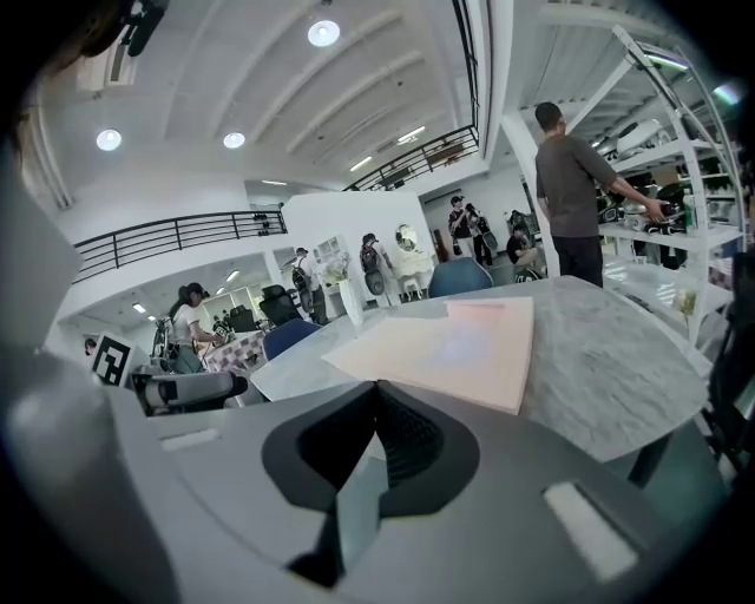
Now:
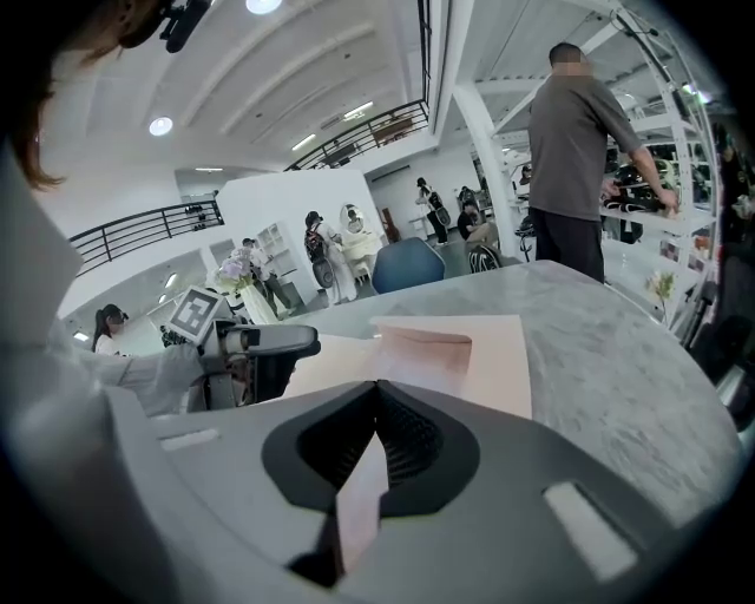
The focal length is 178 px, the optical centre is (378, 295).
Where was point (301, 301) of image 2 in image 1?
hidden
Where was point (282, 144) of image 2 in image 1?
[341, 165]
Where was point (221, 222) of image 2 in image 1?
[284, 231]
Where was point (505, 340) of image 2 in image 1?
[522, 305]
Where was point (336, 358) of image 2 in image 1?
[417, 327]
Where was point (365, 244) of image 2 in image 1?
[416, 262]
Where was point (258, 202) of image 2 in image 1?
[321, 216]
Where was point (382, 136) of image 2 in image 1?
[435, 160]
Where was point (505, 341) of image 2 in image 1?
[522, 306]
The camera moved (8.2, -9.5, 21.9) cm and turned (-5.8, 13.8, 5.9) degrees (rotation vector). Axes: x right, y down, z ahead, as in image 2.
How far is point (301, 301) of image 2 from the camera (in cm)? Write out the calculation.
Match in image 1: hidden, so can't triangulate
Depth ≈ 386.9 cm
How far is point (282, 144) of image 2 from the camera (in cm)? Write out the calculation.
Match in image 1: (341, 165)
Lens distortion: too large to triangulate
Depth ≈ 556.1 cm
